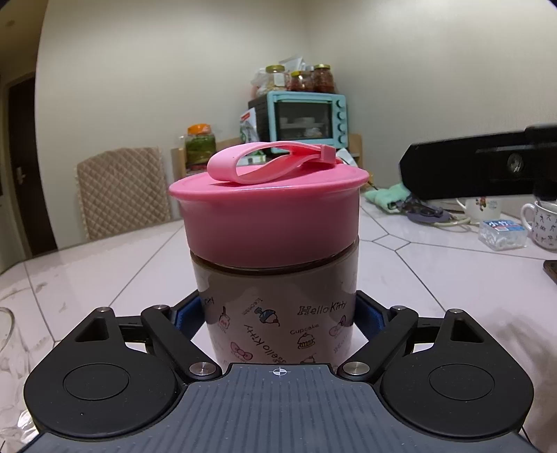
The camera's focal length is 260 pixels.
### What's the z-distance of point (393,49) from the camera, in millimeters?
Its depth is about 887 millimeters.

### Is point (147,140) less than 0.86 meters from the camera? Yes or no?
No.

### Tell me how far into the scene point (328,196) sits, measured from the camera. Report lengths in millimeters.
The camera is 84 millimeters from point (328,196).

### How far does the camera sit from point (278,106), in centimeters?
Estimated at 111.1 centimeters.

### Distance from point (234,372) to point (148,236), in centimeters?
I'd say 48.2 centimeters.

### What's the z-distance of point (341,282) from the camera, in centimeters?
Close to 10.0 centimeters.

